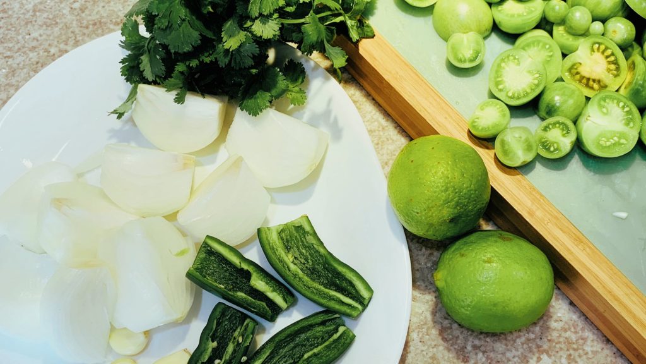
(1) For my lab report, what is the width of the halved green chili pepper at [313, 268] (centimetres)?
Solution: 2.7
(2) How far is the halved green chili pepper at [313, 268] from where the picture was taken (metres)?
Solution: 0.431
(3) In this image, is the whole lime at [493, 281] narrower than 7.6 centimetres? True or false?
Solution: true
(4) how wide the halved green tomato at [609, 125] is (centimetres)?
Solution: 3.2
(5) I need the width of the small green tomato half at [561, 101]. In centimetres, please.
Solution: 2.5
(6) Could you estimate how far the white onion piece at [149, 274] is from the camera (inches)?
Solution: 16.1
